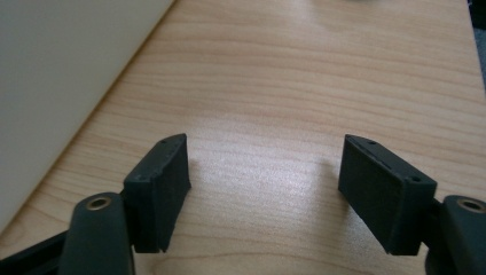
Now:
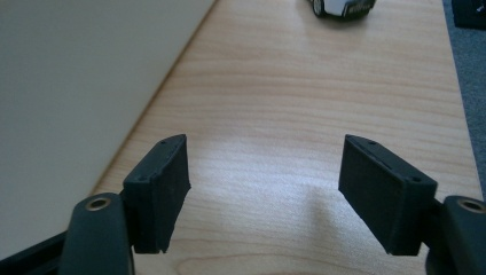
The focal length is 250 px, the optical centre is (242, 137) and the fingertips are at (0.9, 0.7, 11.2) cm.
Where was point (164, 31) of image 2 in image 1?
out of view
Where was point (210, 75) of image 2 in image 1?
[200, 40]
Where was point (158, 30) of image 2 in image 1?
out of view
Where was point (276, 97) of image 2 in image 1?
[278, 70]
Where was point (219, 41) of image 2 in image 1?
[212, 2]
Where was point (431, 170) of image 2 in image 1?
[450, 160]
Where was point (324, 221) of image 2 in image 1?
[331, 216]
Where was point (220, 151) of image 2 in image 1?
[210, 130]
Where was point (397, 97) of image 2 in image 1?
[413, 78]
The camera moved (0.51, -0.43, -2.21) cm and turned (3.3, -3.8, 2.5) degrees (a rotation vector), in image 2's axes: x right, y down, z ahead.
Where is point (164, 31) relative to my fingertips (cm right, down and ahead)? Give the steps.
In image 1: out of view, so can't triangulate
Depth: about 15.5 cm
Right of the camera = (x - centre x) * depth / focal length = (164 - 242) * 15.5 / 250 = -4.8 cm
Down from the camera = (y - centre y) * depth / focal length = (31 - 137) * 15.5 / 250 = -6.6 cm
From the fingertips = (right, down, depth) - fingertips = (-4.8, -6.6, 15.5) - (0.9, 0.7, 11.2) = (-5.7, -7.3, 4.3) cm
Between the fingers? no
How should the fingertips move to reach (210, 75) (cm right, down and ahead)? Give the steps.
In image 1: (200, 40)
Lens distortion: small
Without the rotation = (200, 40) rotated by (-3.3, 3.8, -2.5) degrees = (214, 59)
Shift in y = 59 - 75 = -16 px
Pixels from centre = 59 - 137 = -78 px
Depth = (focal length * move down - pixels from centre * move ahead) / shift = (250 * (-0.43) - (-78) * (-2.21)) / (-16) = (-107.5 - 172.38) / (-16) = -279.88 / (-16) = 17.5 cm
Right of the camera = (x - centre x) * depth / focal length = (210 - 242) * 17.5 / 250 = -2.2 cm
Down from the camera = (y - centre y) * depth / focal length = (75 - 137) * 17.5 / 250 = -4.3 cm
From the fingertips = (right, down, depth) - fingertips = (-2.2, -4.3, 17.5) - (0.9, 0.7, 11.2) = (-3.1, -5.0, 6.3) cm
Between the fingers? no
